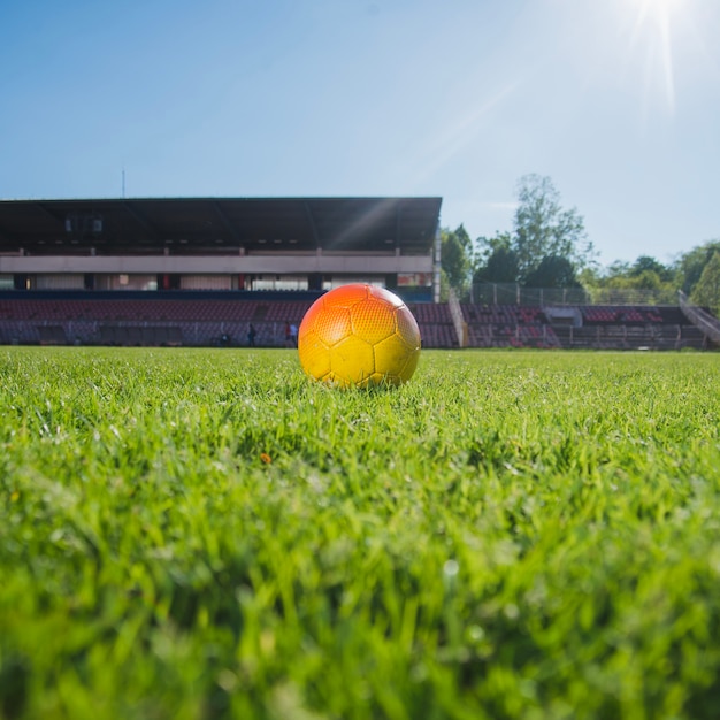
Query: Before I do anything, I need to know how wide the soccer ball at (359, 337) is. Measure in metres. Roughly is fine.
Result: roughly 0.2 metres
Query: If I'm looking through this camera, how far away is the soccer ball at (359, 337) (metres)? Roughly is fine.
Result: roughly 1.4 metres
